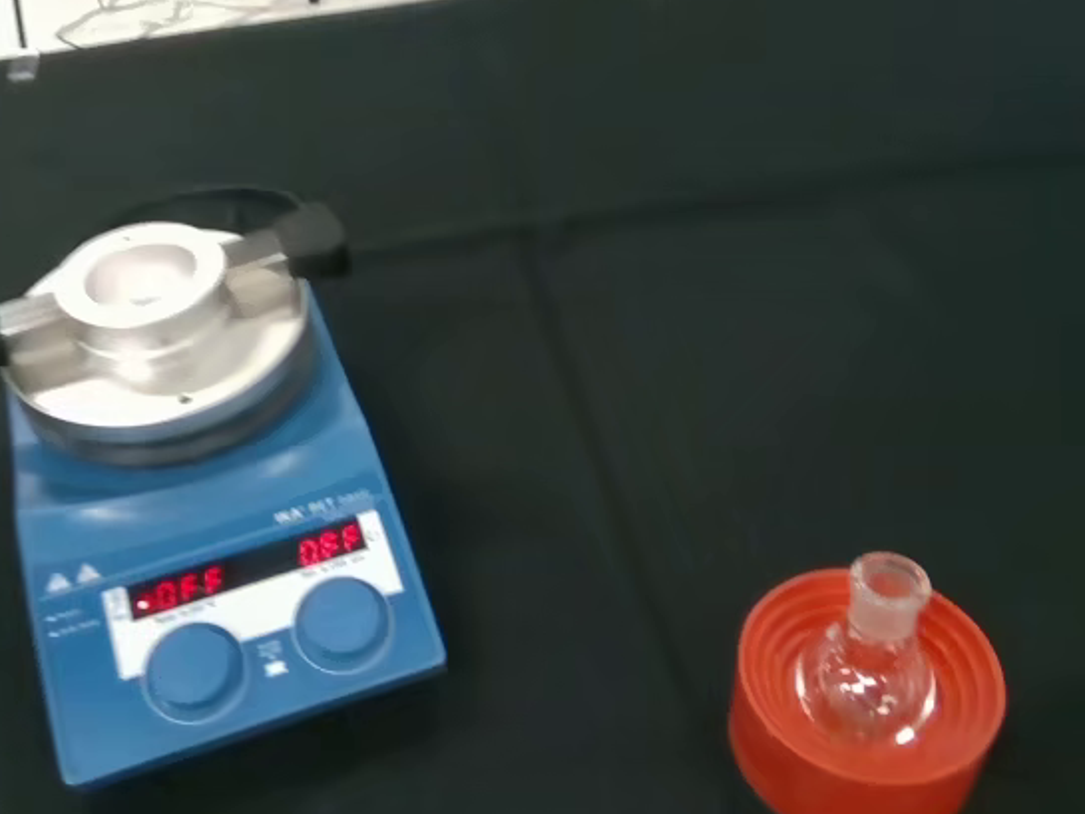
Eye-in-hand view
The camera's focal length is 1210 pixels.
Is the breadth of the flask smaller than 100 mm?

Yes

